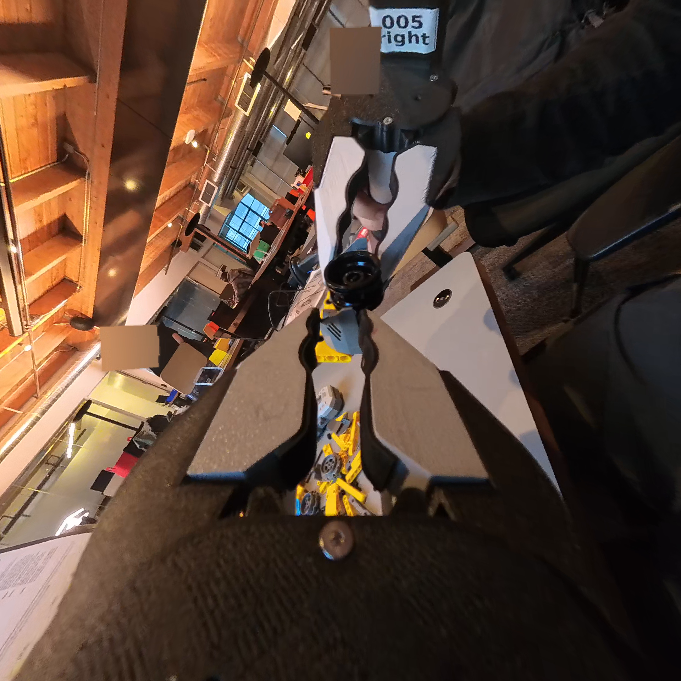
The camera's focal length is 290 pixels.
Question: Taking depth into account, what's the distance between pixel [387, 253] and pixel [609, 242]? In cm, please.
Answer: around 31.2 centimetres

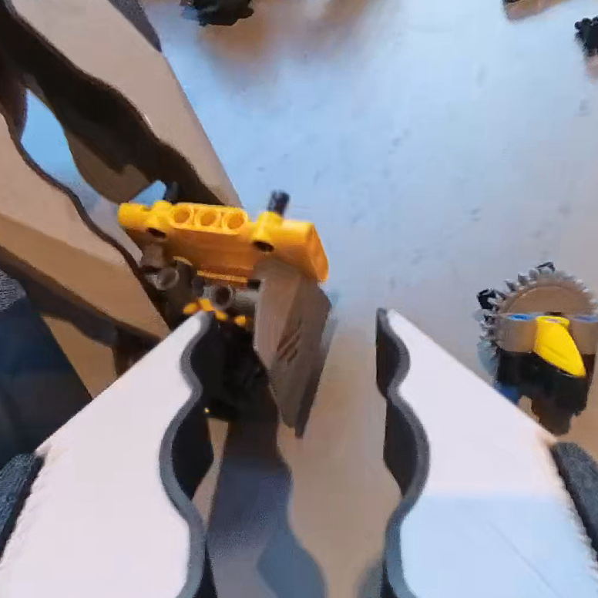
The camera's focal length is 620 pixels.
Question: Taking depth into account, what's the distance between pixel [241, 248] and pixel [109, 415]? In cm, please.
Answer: around 7.5 centimetres

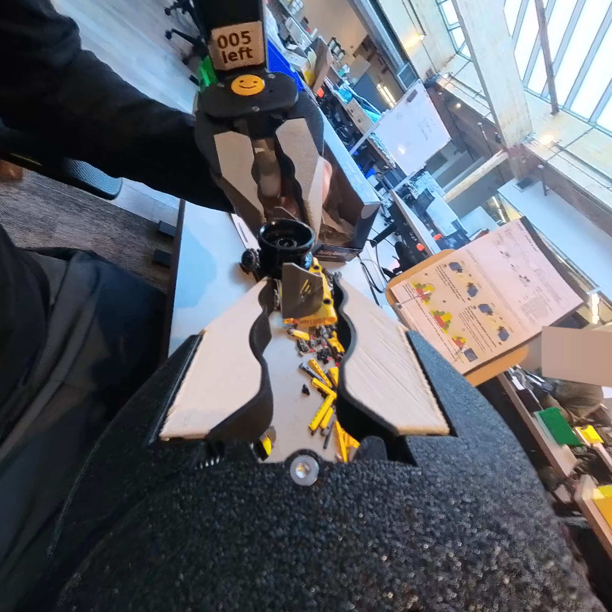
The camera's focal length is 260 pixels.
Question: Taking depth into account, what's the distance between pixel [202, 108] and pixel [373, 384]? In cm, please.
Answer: around 22.7 centimetres

